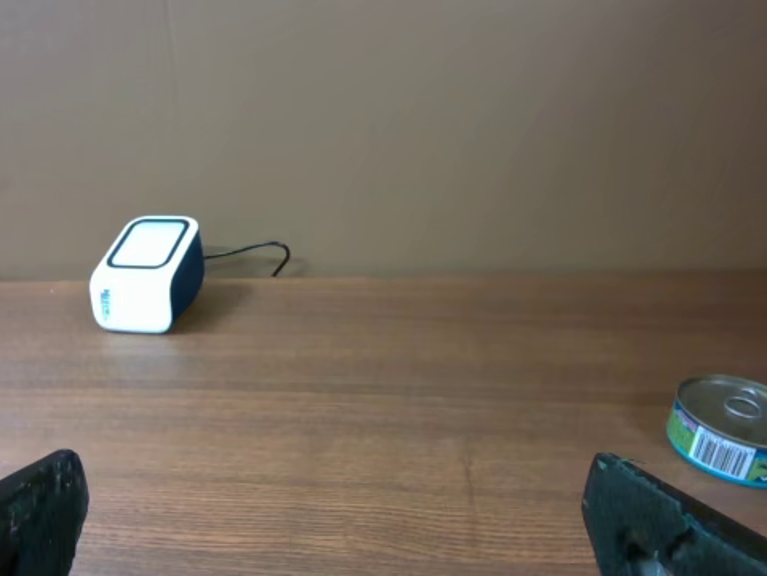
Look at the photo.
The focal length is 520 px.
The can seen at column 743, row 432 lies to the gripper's right.
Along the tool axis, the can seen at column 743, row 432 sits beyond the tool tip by 19 cm.
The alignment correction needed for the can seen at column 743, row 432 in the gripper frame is 26 cm right and 15 cm down.
